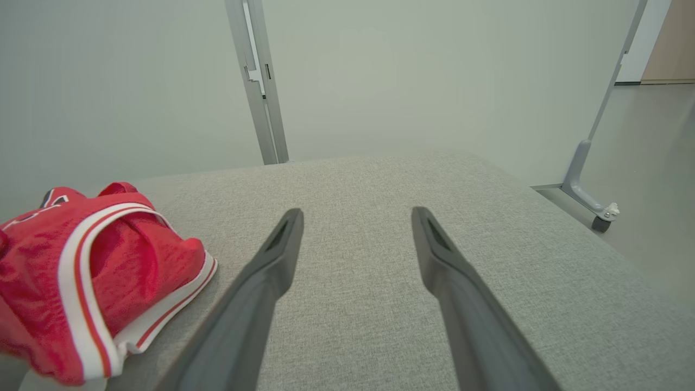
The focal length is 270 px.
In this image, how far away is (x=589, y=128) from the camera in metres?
0.83

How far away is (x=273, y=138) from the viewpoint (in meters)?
0.77

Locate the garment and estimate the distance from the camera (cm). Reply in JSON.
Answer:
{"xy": [81, 272], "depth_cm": 16.0}

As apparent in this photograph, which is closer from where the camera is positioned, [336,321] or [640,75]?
[336,321]

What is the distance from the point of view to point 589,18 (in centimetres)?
66.0

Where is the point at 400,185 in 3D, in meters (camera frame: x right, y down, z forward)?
(0.078, -0.011, 0.387)

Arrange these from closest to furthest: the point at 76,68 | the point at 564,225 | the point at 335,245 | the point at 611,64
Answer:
the point at 335,245
the point at 564,225
the point at 76,68
the point at 611,64

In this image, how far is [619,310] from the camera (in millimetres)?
209

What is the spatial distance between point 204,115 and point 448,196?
649 millimetres

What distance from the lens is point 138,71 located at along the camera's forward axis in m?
0.63

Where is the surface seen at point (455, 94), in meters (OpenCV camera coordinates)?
(0.305, -0.276, 0.746)

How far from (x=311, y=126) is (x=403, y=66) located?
0.29 metres

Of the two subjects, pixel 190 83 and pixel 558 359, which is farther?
pixel 190 83

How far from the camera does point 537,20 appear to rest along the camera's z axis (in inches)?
26.00

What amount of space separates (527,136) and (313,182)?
30.07 inches

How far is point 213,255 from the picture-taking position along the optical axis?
0.896ft

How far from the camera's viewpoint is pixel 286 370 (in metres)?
0.18

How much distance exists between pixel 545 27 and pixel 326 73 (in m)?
0.58
